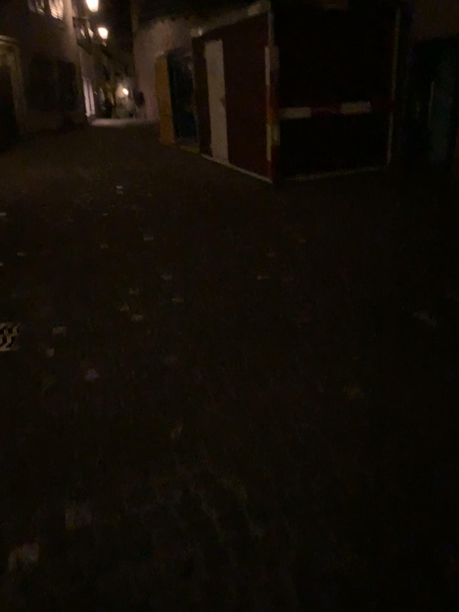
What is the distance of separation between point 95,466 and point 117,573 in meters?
0.53

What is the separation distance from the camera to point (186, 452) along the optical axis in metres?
2.09

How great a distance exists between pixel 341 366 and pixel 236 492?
3.34 feet

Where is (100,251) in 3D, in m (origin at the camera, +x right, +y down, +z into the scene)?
(-1.23, -0.46, 4.88)

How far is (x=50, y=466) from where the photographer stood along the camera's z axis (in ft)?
6.74

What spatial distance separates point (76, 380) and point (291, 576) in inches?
61.8

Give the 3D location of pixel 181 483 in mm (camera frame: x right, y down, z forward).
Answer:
(-176, 692, 1923)

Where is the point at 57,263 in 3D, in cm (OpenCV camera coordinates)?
(-156, -33, 465)

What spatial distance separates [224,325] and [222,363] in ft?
1.54

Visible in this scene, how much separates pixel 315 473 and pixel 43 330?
2.11 meters

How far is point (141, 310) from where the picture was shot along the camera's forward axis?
3.48 m

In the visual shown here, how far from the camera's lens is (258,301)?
137 inches

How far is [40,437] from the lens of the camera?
2.24 metres

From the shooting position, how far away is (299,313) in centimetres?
327

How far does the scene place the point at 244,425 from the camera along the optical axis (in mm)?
2230

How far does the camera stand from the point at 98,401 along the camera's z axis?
2.48 metres

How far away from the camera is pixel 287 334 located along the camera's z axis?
2998 millimetres
